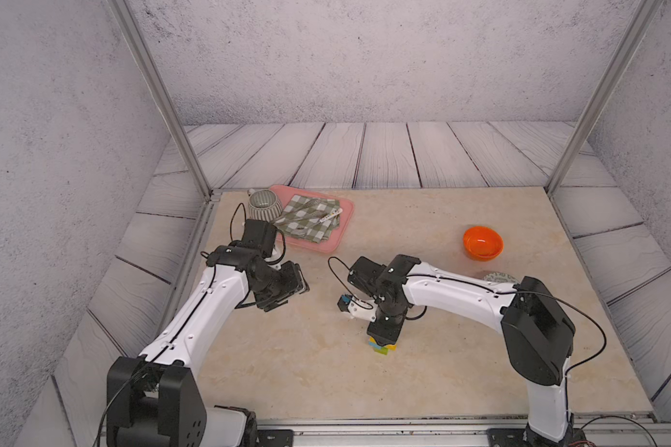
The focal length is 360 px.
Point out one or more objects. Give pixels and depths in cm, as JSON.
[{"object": "white clip on cloth", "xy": [335, 211], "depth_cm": 114.6}, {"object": "orange plastic bowl", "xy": [484, 243], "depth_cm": 105.7}, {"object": "pink tray", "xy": [285, 193], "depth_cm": 125.8}, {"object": "grey ribbed cup", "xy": [263, 203], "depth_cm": 118.0}, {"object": "green checked cloth", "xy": [306, 217], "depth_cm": 114.9}]
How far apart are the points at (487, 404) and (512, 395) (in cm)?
6.3
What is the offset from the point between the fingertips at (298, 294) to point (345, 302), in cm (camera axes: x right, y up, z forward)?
11.2, -1.0, -4.4
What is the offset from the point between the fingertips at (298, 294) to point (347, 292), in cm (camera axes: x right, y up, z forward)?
11.6, 1.4, -4.8
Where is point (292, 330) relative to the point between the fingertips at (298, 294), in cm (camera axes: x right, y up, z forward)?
-2.7, -11.0, 8.3
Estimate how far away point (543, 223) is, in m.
1.149
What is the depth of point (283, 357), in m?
0.878
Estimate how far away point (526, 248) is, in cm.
109.3
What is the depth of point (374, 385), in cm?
83.8
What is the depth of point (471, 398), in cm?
81.9
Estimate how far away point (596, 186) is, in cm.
104.7
